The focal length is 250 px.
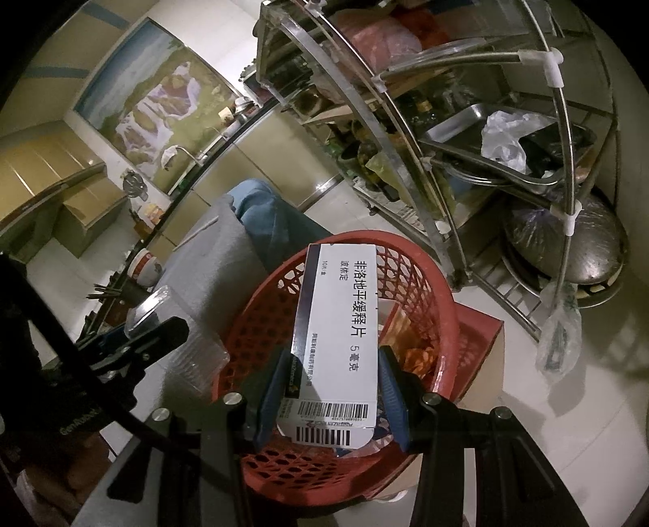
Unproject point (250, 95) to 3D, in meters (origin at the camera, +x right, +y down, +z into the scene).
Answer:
(-0.607, -1.477, 1.446)

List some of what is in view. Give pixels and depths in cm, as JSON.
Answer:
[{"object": "white medicine box", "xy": [341, 320], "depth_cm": 12.5}]

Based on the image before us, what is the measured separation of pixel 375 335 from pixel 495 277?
638mm

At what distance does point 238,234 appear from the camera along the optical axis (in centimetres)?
29.2

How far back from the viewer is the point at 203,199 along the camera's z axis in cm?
147.7

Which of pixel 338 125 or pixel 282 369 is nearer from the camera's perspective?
pixel 282 369

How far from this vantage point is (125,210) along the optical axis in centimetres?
166.9

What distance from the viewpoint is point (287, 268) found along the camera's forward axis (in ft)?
0.888

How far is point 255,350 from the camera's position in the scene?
0.268 metres

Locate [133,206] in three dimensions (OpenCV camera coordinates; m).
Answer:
(-1.822, -0.735, 1.699)

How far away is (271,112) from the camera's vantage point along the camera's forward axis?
127.0cm

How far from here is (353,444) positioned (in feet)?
0.293

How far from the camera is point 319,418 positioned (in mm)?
95

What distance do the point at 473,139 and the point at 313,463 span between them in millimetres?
527

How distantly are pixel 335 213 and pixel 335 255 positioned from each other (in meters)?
1.338

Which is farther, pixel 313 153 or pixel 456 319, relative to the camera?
pixel 313 153

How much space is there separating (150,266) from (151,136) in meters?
1.776

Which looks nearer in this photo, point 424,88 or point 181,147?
point 424,88
